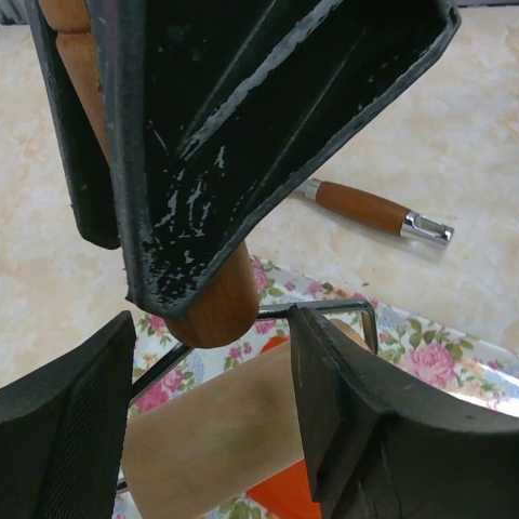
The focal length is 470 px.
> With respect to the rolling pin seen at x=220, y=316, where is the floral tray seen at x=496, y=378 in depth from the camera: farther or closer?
farther
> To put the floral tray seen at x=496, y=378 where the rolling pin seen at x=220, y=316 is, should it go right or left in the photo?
left
